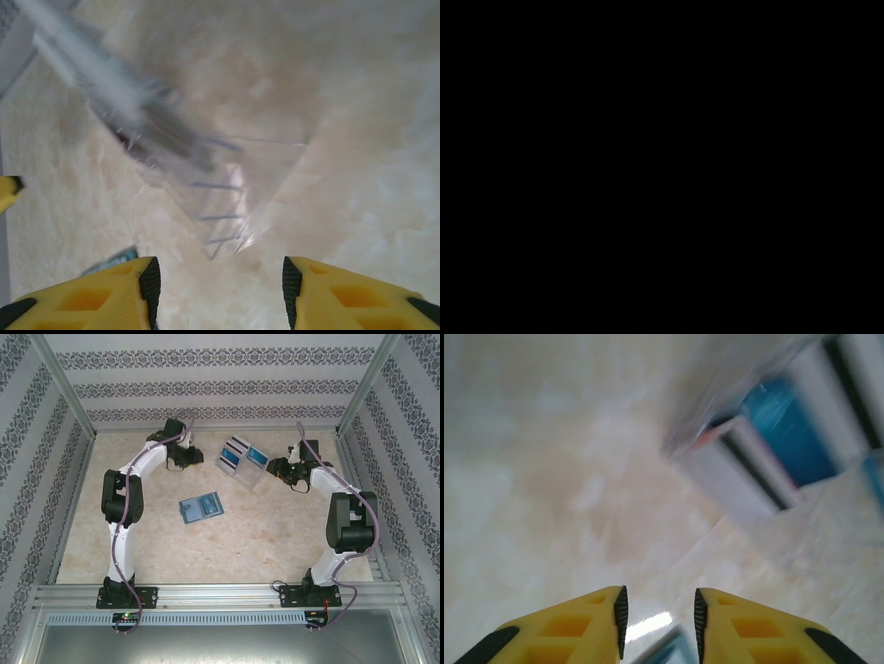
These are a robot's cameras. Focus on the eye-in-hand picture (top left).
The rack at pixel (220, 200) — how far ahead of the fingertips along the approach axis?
11.9 centimeters

